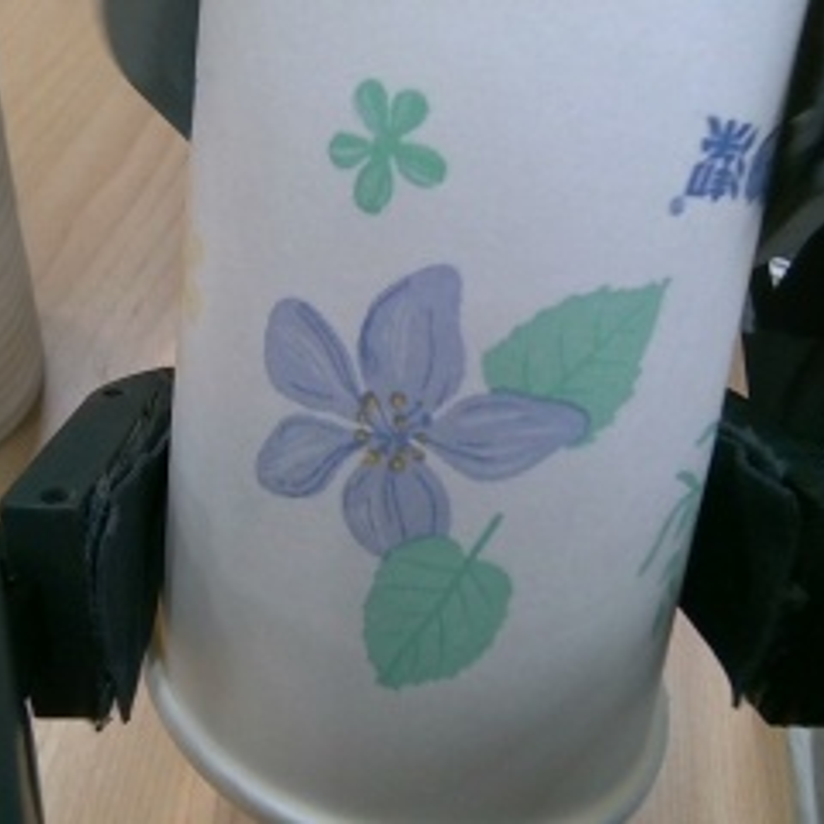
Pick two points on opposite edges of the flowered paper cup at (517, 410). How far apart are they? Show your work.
Physical span ≈ 4.9 cm
Opposite edges: (181, 384), (711, 425)
Span in the image = √((711 − 181)² + (425 − 384)²) = 532 px
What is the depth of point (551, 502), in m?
0.062
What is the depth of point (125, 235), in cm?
24.8
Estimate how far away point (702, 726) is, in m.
0.195
